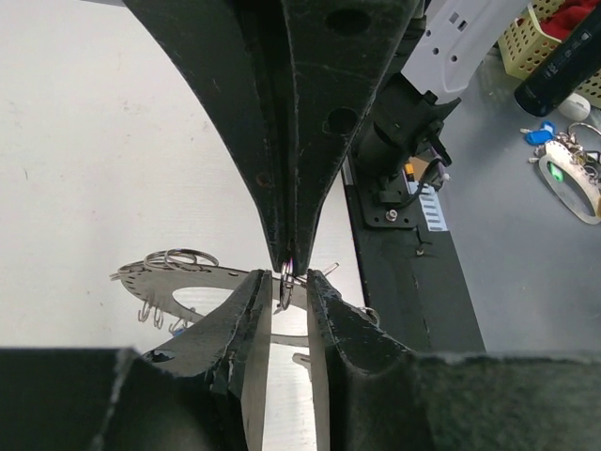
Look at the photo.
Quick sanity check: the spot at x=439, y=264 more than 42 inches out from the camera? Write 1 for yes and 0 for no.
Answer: 0
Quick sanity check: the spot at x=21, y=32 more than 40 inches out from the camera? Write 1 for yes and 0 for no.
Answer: 0
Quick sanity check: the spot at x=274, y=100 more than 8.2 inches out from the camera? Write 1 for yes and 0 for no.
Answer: 0
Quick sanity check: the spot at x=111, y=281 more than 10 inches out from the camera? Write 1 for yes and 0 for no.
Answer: 1
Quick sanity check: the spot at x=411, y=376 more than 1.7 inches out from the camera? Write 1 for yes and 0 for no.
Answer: 0
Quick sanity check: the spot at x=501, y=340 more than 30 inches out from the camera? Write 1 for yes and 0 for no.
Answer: 0
